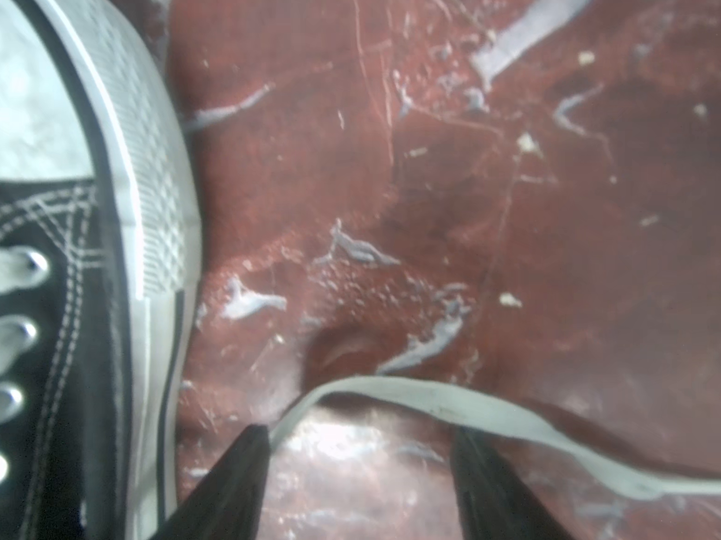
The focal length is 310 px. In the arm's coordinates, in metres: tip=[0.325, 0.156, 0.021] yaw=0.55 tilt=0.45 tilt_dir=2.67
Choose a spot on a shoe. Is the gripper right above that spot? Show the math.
Shoe: at (57, 178)
Spot straight below the gripper: (367, 420)
Error right in the image ~ -0.071 m
Error up in the image ~ 0.070 m
Image right, in the arm's axes = (cos(yaw), sin(yaw)) = (cos(0.55), sin(0.55)) = (0.853, 0.523)
Image up, in the arm's axes = (-sin(yaw), cos(yaw)) = (-0.523, 0.853)
Move = error right * image right + error up * image up = -0.071 * (0.853, 0.523) + 0.070 * (-0.523, 0.853) = (-0.097, 0.023) m
Target = tip + move = (0.325, 0.156) + (-0.097, 0.023) = (0.228, 0.179) m
Distance to move = sqrt((-0.097)**2 + 0.023**2) = 0.100 m
Lined up (within 0.02 m)? 0.100 >= 0.02, so no
